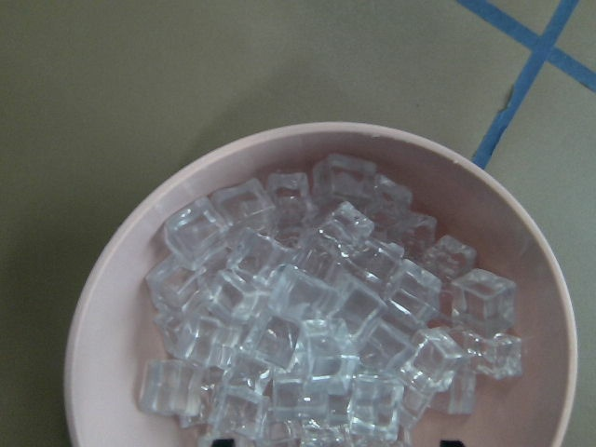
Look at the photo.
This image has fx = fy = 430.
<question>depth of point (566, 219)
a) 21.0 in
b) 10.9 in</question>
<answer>b</answer>
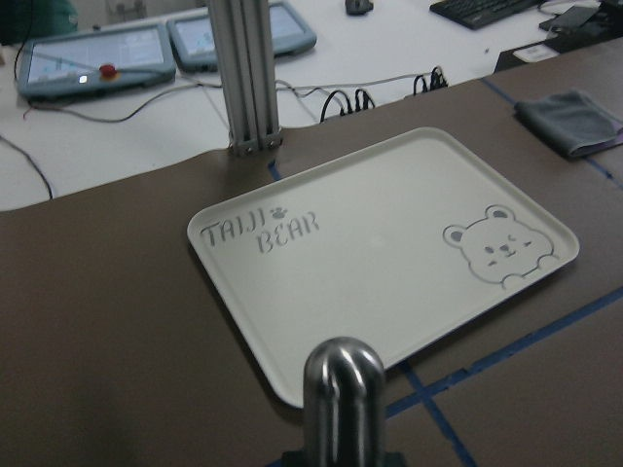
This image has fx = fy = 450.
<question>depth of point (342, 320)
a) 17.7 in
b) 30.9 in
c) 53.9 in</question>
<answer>a</answer>
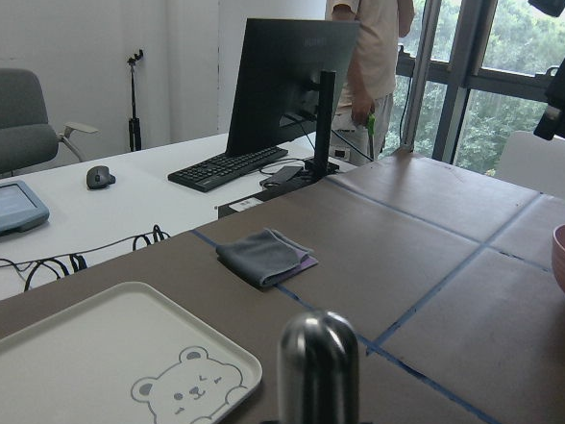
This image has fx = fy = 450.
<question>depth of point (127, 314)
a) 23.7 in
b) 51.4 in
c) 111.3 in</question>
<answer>a</answer>
